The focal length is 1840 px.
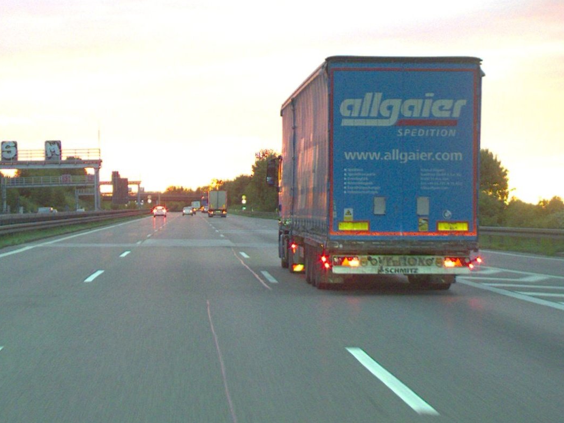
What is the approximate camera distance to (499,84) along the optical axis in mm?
29674

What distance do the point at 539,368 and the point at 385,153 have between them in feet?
41.9

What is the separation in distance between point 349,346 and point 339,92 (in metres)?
13.0

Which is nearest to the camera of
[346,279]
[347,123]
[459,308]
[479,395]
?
[479,395]

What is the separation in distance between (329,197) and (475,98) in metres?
5.42

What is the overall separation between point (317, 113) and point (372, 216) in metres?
8.48

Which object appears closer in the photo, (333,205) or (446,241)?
(446,241)

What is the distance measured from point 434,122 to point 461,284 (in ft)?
13.0

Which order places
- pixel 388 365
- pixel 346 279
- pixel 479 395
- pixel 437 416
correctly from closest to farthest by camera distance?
pixel 437 416 → pixel 479 395 → pixel 388 365 → pixel 346 279

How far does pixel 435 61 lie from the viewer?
29.8 meters

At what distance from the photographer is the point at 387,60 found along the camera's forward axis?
97.8 feet

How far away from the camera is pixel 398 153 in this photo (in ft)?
97.5

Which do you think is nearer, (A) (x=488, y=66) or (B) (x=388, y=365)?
(B) (x=388, y=365)

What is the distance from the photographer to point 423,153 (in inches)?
1170

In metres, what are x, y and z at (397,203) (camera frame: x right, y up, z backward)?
(1.87, 0.14, -29.80)

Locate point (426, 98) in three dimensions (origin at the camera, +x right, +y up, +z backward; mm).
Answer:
(2320, 1820, -29775)

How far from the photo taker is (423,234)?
97.6 ft

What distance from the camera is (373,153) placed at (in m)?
29.7

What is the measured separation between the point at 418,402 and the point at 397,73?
16122 mm

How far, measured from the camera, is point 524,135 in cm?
2985

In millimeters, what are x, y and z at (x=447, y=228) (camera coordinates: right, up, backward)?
(2676, -284, -29807)

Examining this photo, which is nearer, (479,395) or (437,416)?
(437,416)

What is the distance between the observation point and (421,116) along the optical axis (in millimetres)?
29787
